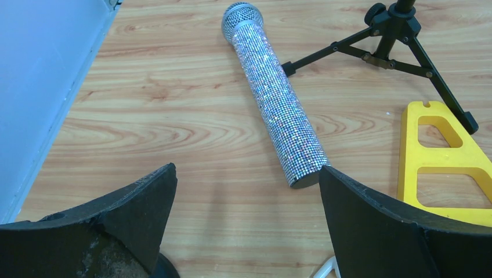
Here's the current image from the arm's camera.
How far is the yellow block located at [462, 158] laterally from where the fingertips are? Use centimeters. right: 18.1
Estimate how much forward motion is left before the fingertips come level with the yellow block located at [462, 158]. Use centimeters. 4.1
